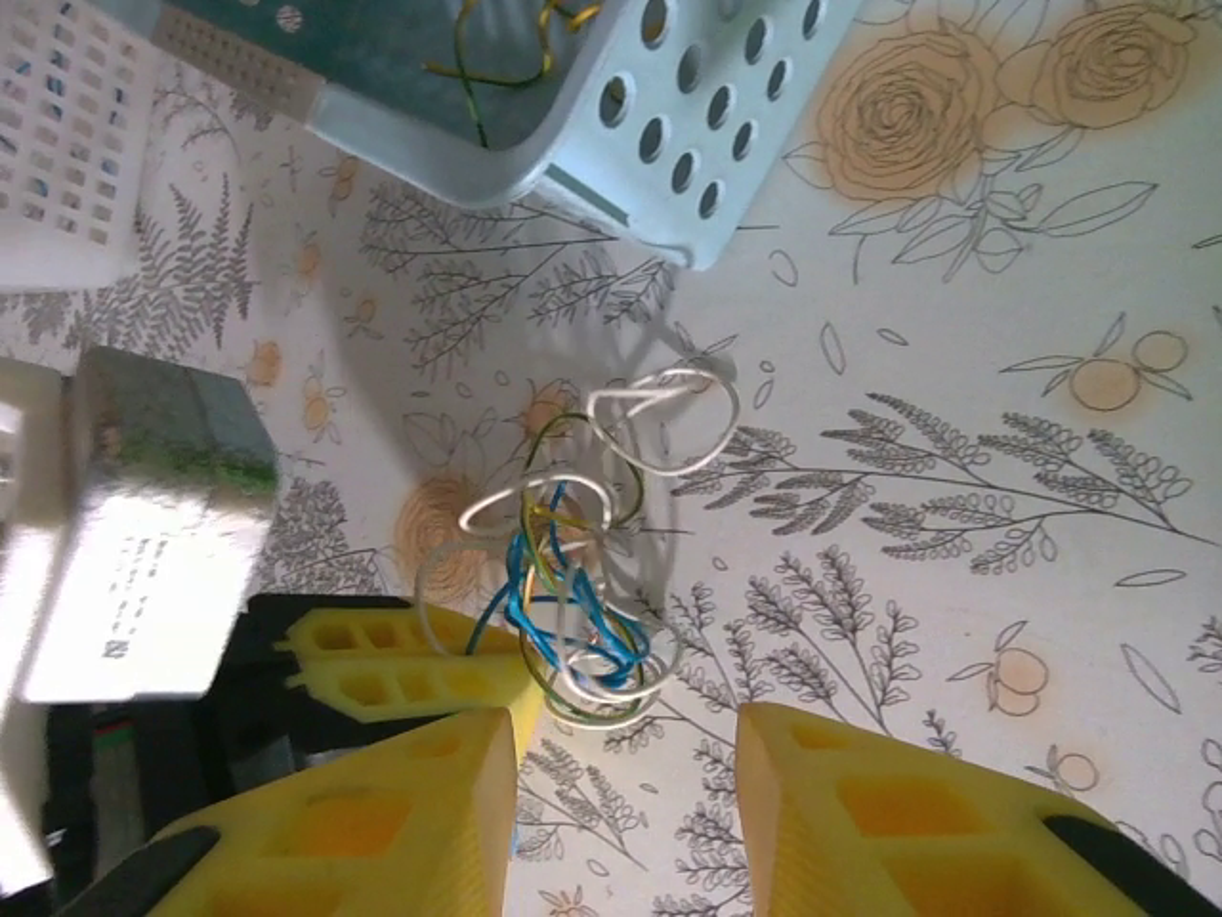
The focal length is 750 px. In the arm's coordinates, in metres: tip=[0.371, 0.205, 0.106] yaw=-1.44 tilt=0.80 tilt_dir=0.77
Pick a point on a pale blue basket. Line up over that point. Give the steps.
Pale blue basket: pixel (629, 134)
Spot straight below the gripper: (829, 670)
Gap right in the picture ≈ -0.012 m
Gap up in the picture ≈ 0.100 m
Picture right, in the arm's axes = (cos(yaw), sin(yaw)) = (cos(-1.44), sin(-1.44)) = (0.130, -0.991)
Picture up, in the arm's axes = (-sin(yaw), cos(yaw)) = (0.991, 0.130)
Move = gap right · picture right + gap up · picture up = -0.012 · (0.130, -0.991) + 0.100 · (0.991, 0.130) = (0.098, 0.025) m
New position = tip + move = (0.371, 0.205) + (0.098, 0.025) = (0.469, 0.230) m
Length of the move = √(0.098² + 0.025²) = 0.101 m
Lined up already (within 0.02 m)? 0.101 ≥ 0.02, so no
